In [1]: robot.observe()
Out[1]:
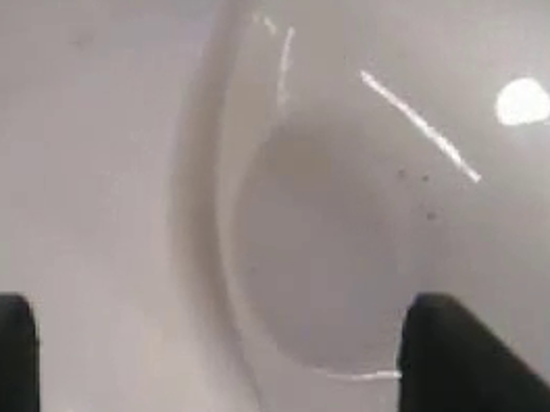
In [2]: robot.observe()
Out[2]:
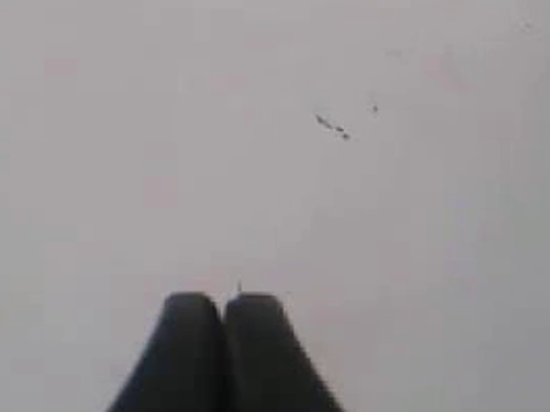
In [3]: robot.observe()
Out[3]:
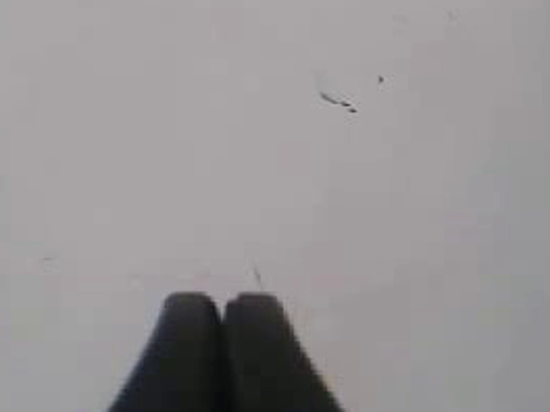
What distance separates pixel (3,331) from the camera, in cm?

~27.7 cm

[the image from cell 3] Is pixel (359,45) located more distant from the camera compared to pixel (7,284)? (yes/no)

Yes

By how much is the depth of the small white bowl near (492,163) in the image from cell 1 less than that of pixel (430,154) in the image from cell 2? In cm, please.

10.8 cm

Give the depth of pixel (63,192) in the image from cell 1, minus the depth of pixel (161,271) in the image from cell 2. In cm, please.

-11.3 cm

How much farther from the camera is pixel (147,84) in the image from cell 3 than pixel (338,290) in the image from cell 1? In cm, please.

12.7 cm

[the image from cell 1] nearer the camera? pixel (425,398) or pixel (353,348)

Pixel (425,398)

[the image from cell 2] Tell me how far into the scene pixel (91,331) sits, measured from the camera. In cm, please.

~28.2 cm

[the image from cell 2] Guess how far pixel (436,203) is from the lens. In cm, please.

~31.3 cm

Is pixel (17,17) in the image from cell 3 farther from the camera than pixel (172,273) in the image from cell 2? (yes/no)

Yes

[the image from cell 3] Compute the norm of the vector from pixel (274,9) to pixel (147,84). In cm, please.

~5.5 cm

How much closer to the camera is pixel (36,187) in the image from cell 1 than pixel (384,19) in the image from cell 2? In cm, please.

19.0 cm

